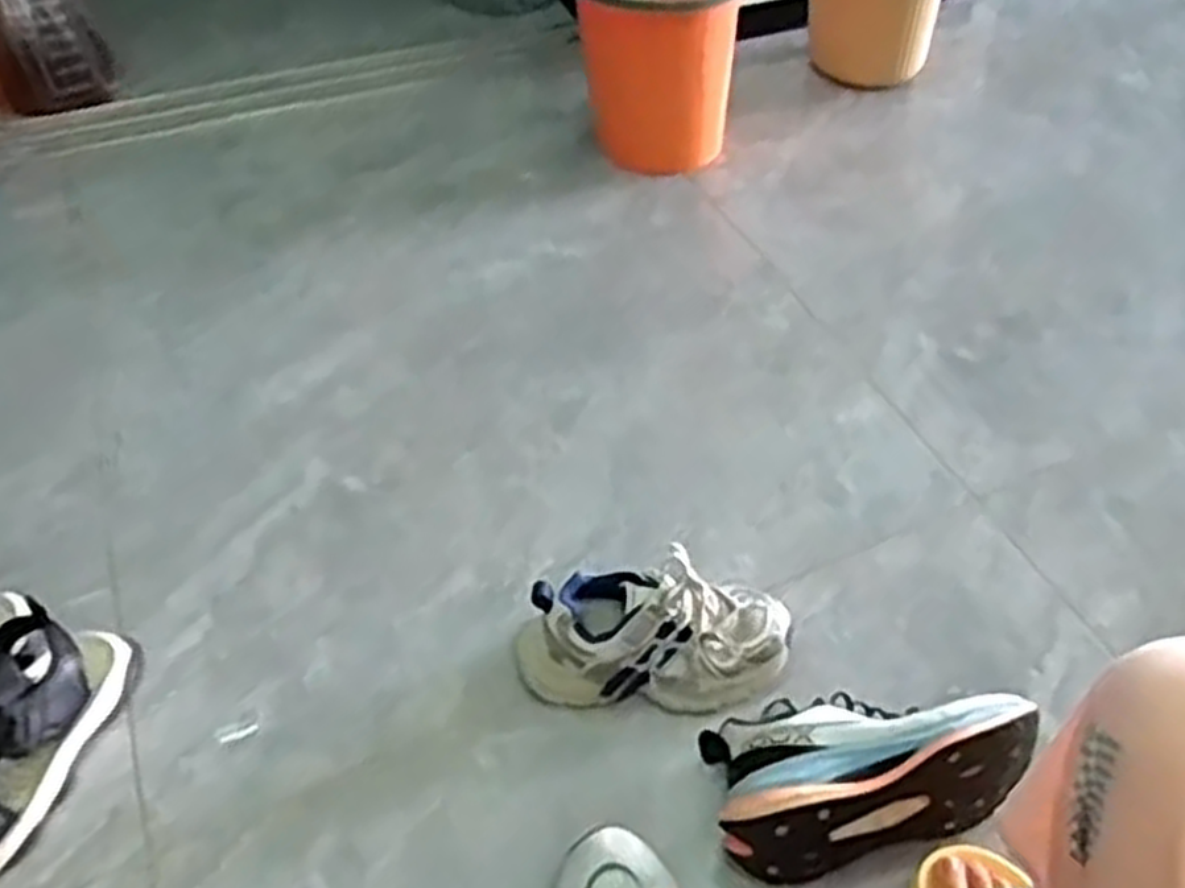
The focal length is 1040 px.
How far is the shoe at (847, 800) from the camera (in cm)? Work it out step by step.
Opposite edges: (718, 811), (1039, 729)
Actual size across the line of sight ≈ 27.0 cm
Size in pixels = √((1039 - 718)² + (811 - 729)²) = 331 px
Distance from the camera = focal length · actual size / size in pixels = 1040 · 27.0 / 331 = 84.8 cm
